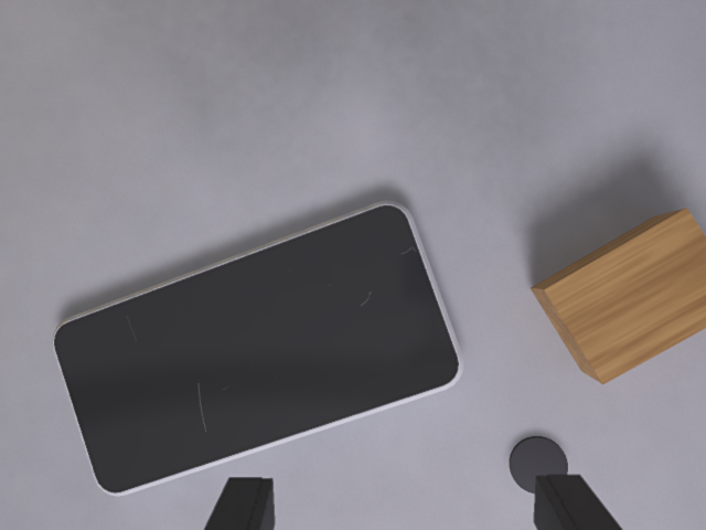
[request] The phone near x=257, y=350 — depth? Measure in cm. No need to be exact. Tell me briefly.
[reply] Estimated at 22 centimeters.
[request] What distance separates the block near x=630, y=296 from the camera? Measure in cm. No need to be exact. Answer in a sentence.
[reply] The camera is 19 centimeters from the block near x=630, y=296.
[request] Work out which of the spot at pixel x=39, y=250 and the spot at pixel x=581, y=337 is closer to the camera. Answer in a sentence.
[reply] That would be the spot at pixel x=581, y=337.
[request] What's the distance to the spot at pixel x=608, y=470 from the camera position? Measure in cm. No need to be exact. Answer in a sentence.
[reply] It's 21 centimeters away.
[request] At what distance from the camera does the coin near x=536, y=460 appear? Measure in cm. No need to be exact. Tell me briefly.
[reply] Close to 22 centimeters.
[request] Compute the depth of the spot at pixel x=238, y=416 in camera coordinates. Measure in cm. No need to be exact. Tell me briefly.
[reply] Depth: 22 centimeters.
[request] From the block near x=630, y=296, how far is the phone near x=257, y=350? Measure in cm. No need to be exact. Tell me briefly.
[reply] Roughly 14 centimeters.
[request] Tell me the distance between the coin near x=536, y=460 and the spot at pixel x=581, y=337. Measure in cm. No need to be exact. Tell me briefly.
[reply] Looks like 6 centimeters.
